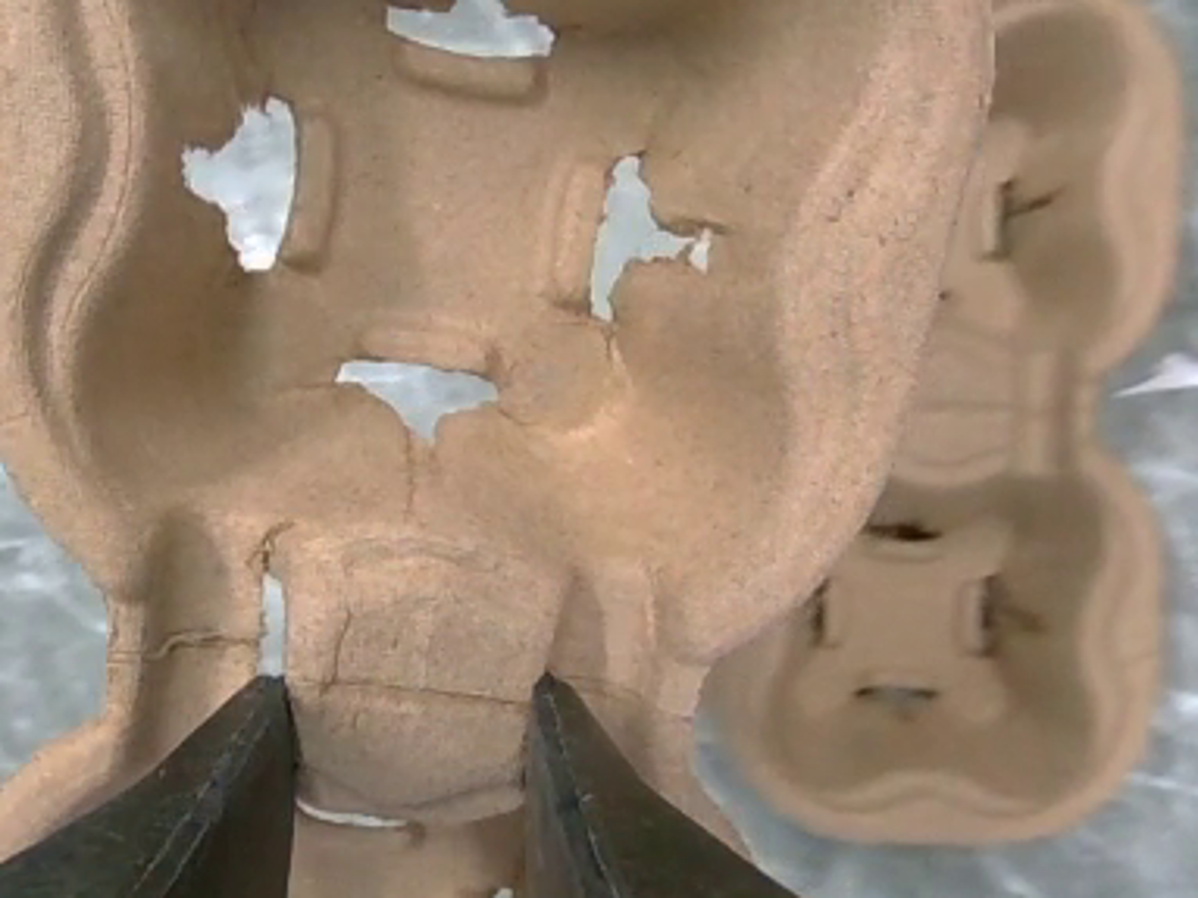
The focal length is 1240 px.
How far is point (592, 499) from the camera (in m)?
0.166
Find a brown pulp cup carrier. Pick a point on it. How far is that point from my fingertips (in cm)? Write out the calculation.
Where the fingertips would meet: at (411, 709), depth ≈ 14.9 cm
Brown pulp cup carrier: at (964, 686), depth ≈ 34.0 cm
Ahead = object depth - fingertip depth = 34.0 - 14.9 = 19.1 cm
Right of the fingertips ≈ 14.6 cm
Down from the fingertips ≈ 1.8 cm
Total distance = sqrt(ahead^2 + right^2 + down^2) = sqrt(19.1^2 + 14.6^2 + 1.8^2) = 24.1 cm
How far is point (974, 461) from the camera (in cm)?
29.9
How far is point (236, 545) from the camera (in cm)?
15.4
